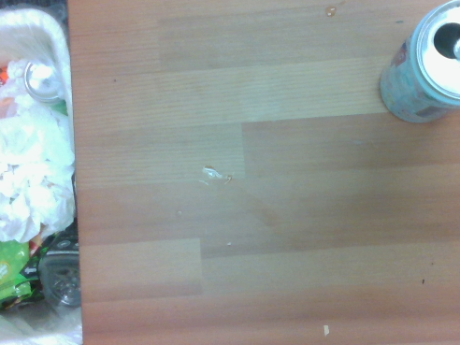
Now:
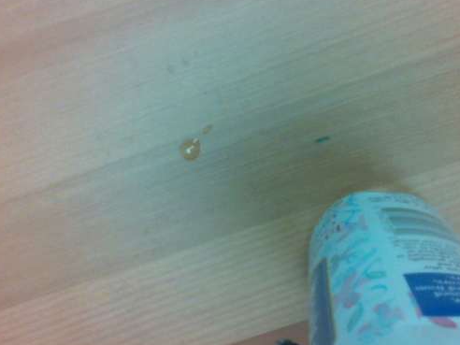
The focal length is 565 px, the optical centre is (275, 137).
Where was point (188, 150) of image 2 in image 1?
[329, 11]
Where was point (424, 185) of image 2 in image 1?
hidden
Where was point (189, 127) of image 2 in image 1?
[333, 0]
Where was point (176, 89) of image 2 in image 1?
out of view
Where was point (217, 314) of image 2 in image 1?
[321, 99]
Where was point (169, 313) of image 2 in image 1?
[297, 92]
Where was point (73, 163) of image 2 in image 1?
[271, 3]
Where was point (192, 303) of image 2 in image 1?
[310, 90]
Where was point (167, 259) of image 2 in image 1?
[304, 64]
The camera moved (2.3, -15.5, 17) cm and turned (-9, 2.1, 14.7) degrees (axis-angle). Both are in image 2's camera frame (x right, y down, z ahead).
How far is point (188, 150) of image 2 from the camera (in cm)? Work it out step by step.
In image 1: (329, 11)
Lens distortion: small
With the camera's turn undone = (329, 11) rotated by (9, -2.1, -14.7) degrees = (263, -93)
Shift in y = -93 - 150 = -243 px
Pixels from centre = -93 - 137 = -230 px
Depth = (focal length * move down - pixels from centre * move ahead) / shift = (565 * (-15.5) - (-230) * 17) / (-243) = (-8757.5 - (-3910)) / (-243) = -4847.5 / (-243) = 19.9 cm
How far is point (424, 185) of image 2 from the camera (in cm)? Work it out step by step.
In image 1: hidden, so can't triangulate
Depth ≈ 20.0 cm
